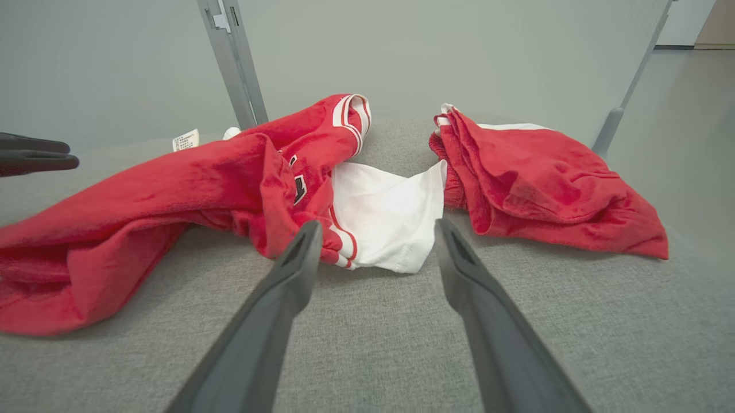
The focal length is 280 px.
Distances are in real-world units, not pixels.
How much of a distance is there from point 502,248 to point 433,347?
9.6 cm

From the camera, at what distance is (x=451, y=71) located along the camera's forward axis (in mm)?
690

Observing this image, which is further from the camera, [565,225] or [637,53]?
[637,53]

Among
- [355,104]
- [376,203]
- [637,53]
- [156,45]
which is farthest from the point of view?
[637,53]

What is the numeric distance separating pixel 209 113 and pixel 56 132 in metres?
0.396

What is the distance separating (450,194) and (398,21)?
55.1cm

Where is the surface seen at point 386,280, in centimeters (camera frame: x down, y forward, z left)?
(5.2, 19.6, -1.3)

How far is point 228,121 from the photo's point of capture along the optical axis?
70.4cm

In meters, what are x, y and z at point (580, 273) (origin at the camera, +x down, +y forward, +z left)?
(0.049, 0.199, -0.152)

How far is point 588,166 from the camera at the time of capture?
0.872 ft

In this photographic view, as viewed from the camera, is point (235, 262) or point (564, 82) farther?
point (564, 82)

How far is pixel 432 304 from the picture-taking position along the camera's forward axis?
0.601 ft

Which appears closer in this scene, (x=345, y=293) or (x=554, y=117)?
(x=345, y=293)

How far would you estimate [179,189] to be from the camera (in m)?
0.176

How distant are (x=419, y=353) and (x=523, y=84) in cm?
78.4

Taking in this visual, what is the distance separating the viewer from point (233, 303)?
0.185 metres

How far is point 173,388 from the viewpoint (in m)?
0.150

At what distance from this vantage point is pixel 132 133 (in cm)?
69.5

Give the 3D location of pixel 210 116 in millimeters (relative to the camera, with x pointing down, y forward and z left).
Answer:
(-220, 693, 385)

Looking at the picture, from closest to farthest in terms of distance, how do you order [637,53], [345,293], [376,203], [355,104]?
[345,293] < [376,203] < [355,104] < [637,53]

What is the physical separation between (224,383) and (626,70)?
1.051 meters

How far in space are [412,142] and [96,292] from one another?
12.55 inches

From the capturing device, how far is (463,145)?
236mm
